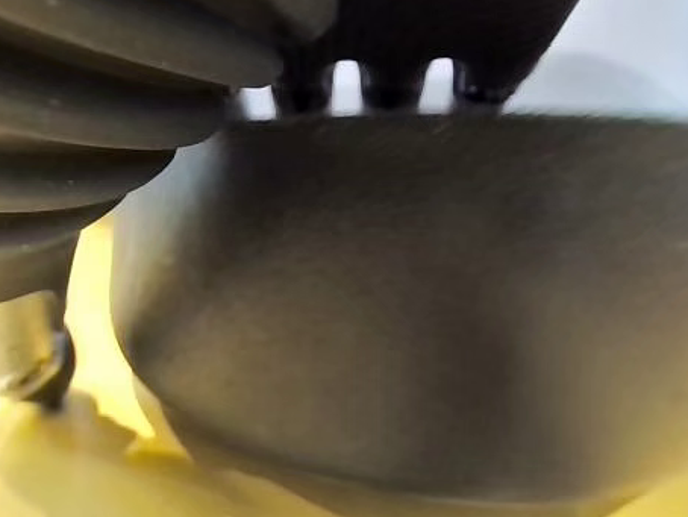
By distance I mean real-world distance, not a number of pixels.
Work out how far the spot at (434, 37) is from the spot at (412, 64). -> 0.6 centimetres.
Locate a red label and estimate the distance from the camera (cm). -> No red label visible.
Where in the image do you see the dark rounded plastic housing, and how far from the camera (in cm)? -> (455, 320), 6.5 centimetres
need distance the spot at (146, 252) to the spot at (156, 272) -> 0.4 centimetres.
